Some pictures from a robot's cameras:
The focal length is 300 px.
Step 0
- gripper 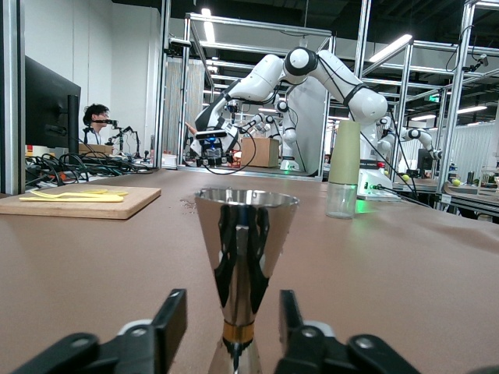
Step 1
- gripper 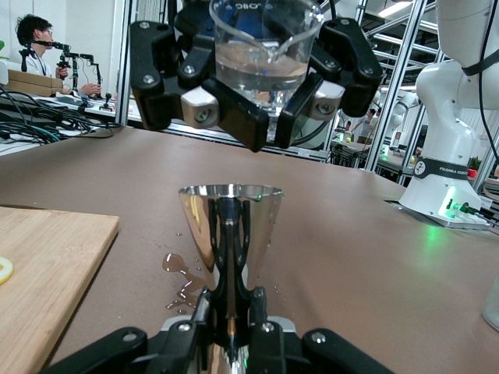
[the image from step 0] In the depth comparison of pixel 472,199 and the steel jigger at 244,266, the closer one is the steel jigger at 244,266.
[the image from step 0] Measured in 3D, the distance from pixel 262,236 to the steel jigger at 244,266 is 1.6cm.
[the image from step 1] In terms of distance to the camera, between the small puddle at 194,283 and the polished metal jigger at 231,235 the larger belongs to the small puddle.
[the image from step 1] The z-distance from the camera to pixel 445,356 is 27.9cm.
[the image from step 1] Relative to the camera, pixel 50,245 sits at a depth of 29.2cm.
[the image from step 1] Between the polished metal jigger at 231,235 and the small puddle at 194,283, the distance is 22.0cm.
